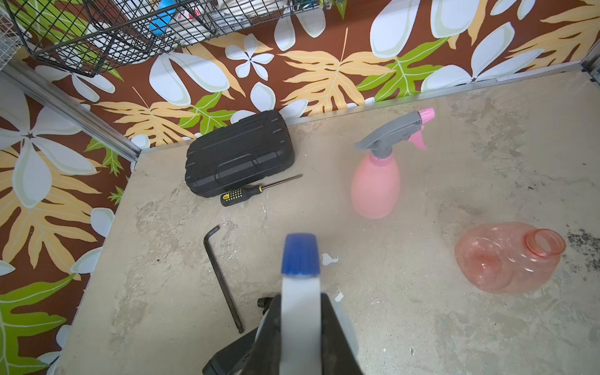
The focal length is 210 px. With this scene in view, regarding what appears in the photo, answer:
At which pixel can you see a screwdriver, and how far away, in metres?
[256, 190], 0.474 metres

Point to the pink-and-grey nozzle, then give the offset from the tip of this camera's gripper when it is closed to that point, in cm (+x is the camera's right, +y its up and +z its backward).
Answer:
[392,132], offset (11.1, 11.1, -15.6)

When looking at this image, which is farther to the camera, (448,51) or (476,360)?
(448,51)

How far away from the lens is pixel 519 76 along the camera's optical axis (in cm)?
47.0

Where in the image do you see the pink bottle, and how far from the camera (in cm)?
(375,187), 32.4 cm

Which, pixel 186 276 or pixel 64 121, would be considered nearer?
pixel 186 276

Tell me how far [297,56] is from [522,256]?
469 millimetres

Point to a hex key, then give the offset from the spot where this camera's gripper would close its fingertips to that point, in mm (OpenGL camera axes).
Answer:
(221, 277), offset (-155, -116, -324)

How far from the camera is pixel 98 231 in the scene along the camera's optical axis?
0.575 meters

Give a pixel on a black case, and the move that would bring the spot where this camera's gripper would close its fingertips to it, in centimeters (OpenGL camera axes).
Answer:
[240,152], offset (-12.7, 12.1, -36.2)

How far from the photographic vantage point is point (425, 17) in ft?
1.277

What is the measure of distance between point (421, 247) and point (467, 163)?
0.183 metres

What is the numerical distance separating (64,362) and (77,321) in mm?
68

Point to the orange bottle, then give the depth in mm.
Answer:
(506,260), 257 mm

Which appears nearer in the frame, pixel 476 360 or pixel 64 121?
pixel 476 360

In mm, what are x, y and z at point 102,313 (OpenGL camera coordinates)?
(-418, -252, -448)

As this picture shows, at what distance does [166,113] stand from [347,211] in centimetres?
53.6

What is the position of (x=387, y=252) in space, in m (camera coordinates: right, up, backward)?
(0.155, -0.107, -0.370)

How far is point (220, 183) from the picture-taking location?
46.0cm

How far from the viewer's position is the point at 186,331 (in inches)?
15.43

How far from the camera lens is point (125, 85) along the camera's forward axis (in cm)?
50.0

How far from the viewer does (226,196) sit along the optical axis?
0.472 m

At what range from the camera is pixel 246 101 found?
21.35 inches
